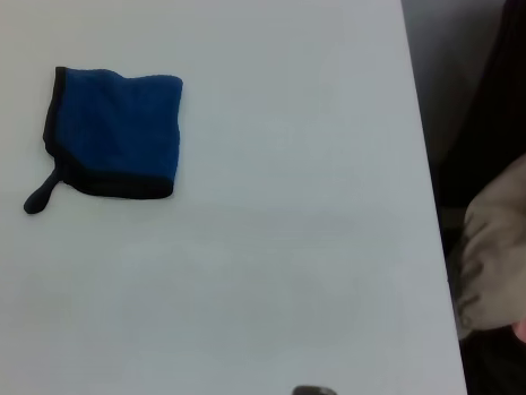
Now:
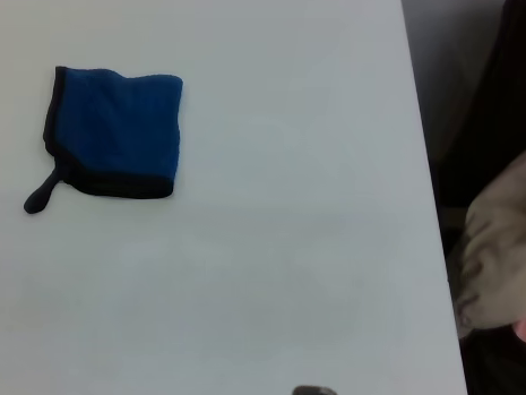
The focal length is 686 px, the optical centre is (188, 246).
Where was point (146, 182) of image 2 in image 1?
[146, 182]
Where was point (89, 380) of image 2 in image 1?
[89, 380]
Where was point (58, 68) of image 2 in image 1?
[58, 68]
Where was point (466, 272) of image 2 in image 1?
[466, 272]
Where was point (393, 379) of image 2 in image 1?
[392, 379]
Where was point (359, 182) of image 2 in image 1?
[358, 183]
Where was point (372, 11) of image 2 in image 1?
[372, 12]
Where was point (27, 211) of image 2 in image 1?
[27, 211]
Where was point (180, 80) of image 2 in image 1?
[180, 81]
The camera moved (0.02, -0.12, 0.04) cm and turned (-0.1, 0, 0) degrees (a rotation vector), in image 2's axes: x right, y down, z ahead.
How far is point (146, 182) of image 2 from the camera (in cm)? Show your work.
Match in image 1: (146, 182)
Lens distortion: small
With the camera's turn undone = (146, 182) rotated by (0.1, 0, 0) degrees = (146, 181)
Parallax in y = 181 − 182 = -1 px, too small to triangulate
Depth by eye ≈ 53.4 cm
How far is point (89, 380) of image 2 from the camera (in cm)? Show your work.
Match in image 1: (89, 380)
Lens distortion: small
With the camera's turn undone = (89, 380) rotated by (0.1, 0, 0) degrees = (89, 379)
Parallax in y = 379 − 380 = -1 px, too small to triangulate
Depth by eye ≈ 47.2 cm
